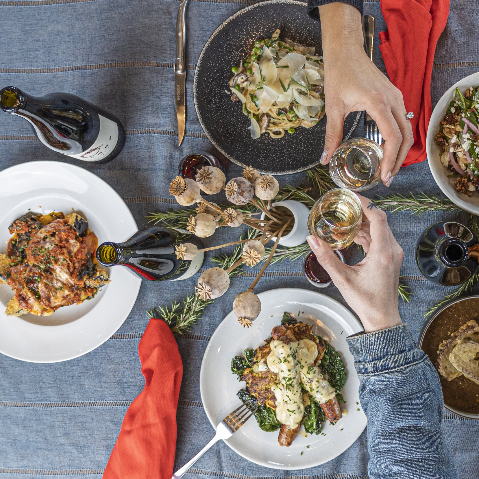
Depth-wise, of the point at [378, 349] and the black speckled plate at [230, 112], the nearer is the point at [378, 349].
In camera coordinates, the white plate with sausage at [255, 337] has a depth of 79.4 cm.
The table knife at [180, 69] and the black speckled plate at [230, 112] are 11.8 cm apart.
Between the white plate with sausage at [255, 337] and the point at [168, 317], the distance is 14.2 cm.
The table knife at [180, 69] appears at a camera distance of 78.7 cm.
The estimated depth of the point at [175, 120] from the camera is 80.2 cm.
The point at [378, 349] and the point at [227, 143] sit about 36.8 cm from each other.
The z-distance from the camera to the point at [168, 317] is 80.1 cm.
